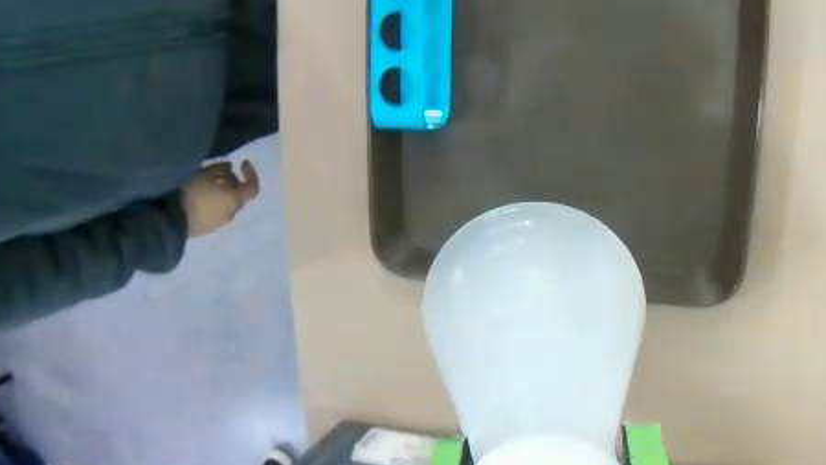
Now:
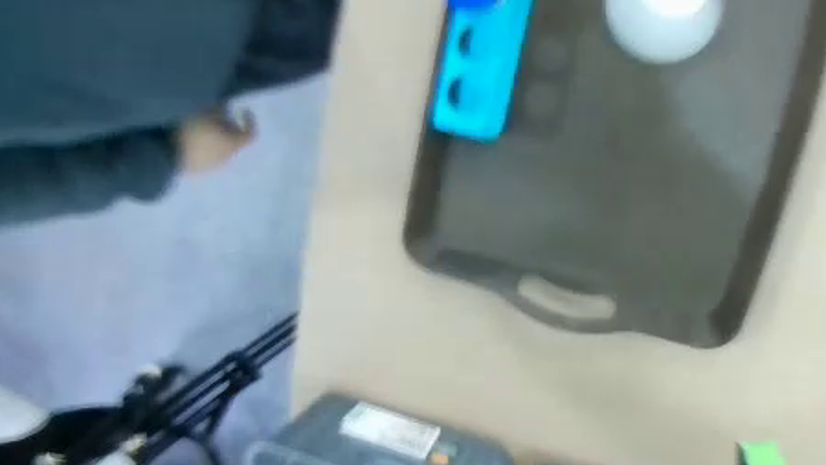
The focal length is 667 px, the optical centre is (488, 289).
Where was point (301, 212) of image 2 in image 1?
hidden
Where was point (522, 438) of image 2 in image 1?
hidden
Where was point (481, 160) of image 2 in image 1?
[436, 153]
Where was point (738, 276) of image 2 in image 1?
[731, 219]
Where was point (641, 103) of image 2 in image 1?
[585, 56]
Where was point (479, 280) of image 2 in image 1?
hidden
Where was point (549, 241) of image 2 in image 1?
hidden
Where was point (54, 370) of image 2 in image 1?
[121, 452]
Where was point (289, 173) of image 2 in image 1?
hidden
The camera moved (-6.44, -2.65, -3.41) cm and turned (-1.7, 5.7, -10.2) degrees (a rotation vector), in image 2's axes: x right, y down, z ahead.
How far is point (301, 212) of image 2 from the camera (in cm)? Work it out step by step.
In image 1: hidden, so can't triangulate
Depth by eye ≈ 158.0 cm
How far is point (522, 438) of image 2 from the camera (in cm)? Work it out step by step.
In image 1: hidden, so can't triangulate
Depth by eye ≈ 61.8 cm
